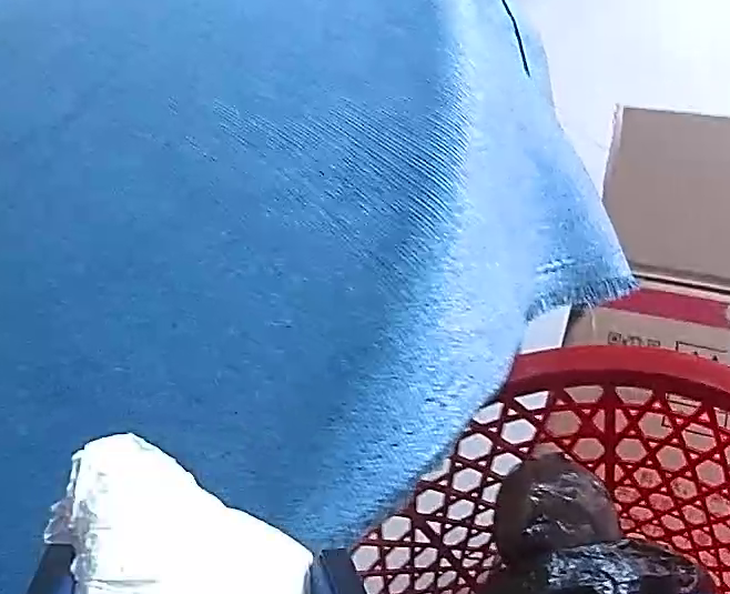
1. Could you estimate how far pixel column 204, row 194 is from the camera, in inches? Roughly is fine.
10 inches
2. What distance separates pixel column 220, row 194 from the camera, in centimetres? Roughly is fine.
25 centimetres
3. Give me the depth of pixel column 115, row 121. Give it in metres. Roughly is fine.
0.32 metres
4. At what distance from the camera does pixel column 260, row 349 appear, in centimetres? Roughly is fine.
20 centimetres
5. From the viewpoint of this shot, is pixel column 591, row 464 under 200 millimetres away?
No
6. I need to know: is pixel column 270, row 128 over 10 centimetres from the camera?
Yes
